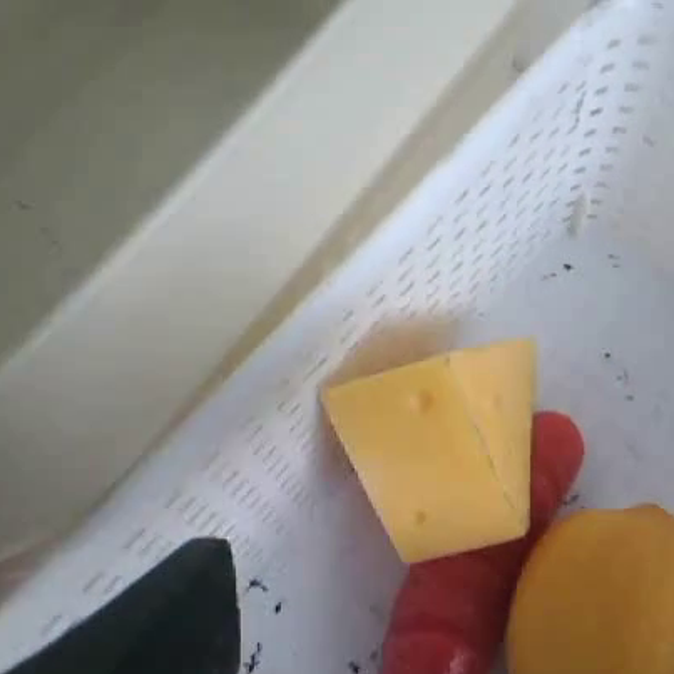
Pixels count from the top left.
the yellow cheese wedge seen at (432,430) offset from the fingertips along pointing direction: 0.070 meters
